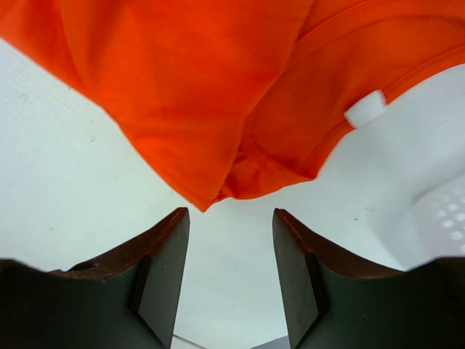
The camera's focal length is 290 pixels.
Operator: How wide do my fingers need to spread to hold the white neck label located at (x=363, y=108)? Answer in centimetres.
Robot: 1.8 centimetres
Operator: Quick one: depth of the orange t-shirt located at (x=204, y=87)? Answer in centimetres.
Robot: 17.2 centimetres
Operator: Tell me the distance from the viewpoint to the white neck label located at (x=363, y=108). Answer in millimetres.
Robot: 207 millimetres
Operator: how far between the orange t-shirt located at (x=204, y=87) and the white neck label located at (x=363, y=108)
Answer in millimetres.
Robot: 118 millimetres
